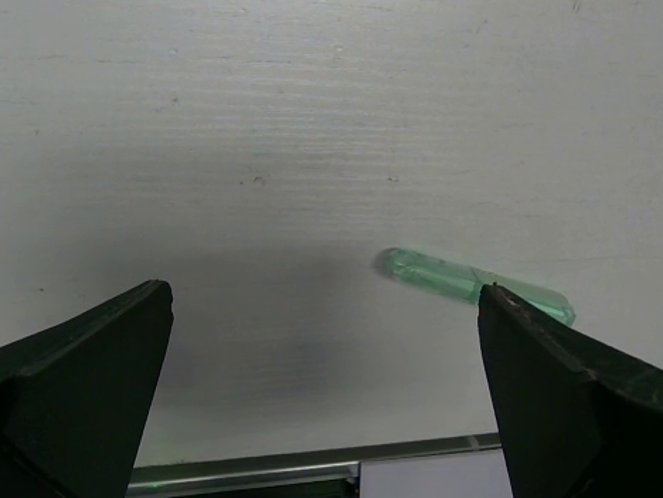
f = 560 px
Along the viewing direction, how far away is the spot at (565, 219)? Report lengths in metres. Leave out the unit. 0.245
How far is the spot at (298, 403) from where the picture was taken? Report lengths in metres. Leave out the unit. 0.258
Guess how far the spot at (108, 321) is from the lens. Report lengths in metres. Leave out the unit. 0.113
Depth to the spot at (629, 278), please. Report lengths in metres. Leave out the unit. 0.261
